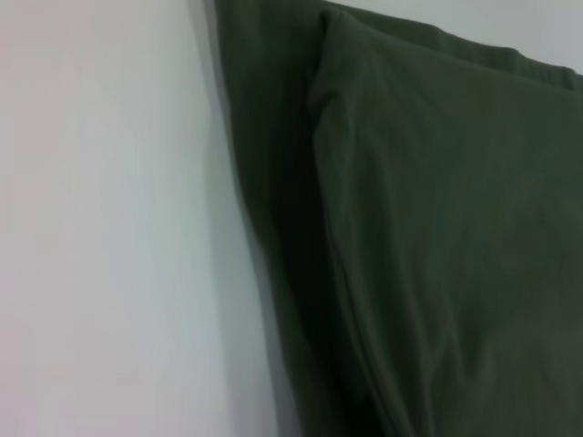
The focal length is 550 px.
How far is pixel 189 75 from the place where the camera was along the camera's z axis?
0.725 feet
